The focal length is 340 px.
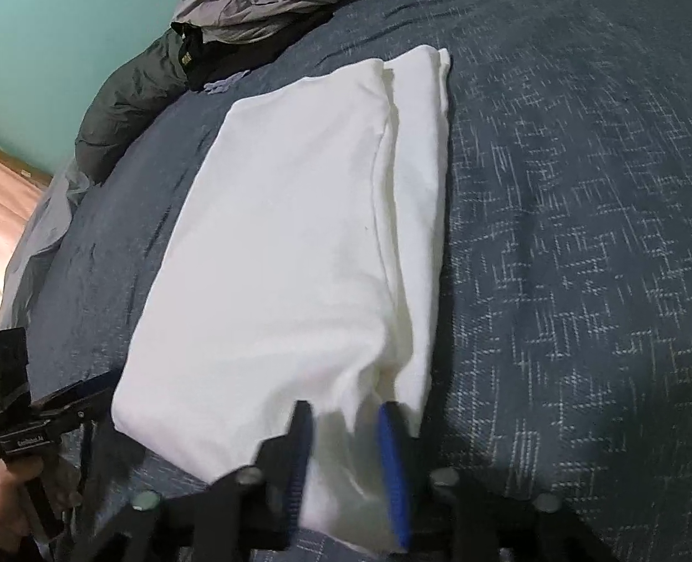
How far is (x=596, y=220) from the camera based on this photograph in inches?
4.83

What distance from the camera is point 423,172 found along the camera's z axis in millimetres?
176

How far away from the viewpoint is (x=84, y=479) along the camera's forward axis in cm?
25.7

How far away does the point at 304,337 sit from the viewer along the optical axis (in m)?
0.149

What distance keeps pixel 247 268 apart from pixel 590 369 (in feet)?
0.606

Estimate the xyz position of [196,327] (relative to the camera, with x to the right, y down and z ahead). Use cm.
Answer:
(-9.4, 2.7, 19.9)

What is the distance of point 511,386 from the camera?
114mm

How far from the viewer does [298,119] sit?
260 mm

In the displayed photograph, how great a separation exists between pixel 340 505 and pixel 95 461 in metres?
0.334

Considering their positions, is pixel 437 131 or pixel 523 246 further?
pixel 437 131

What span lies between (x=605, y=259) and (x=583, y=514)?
10.0cm

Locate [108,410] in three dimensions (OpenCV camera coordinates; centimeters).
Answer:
(-20.2, 10.2, 22.4)

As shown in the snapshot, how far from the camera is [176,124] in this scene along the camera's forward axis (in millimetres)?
632

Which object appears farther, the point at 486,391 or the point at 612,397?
the point at 486,391

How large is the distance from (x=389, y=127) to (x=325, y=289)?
115mm

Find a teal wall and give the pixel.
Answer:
(40, 27)

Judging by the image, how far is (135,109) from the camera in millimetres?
770

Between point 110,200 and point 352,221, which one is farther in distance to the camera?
point 110,200
